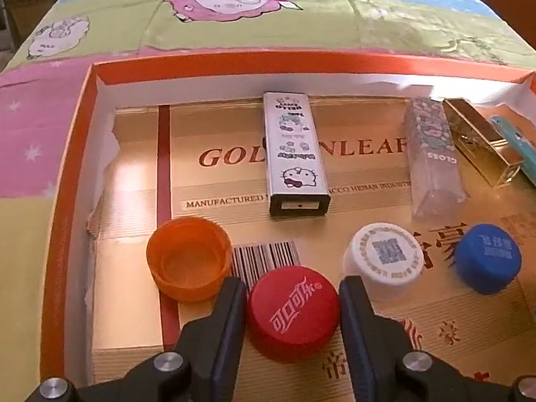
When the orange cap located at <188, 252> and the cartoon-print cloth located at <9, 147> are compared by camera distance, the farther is the cartoon-print cloth.
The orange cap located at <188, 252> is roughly 29 mm across.
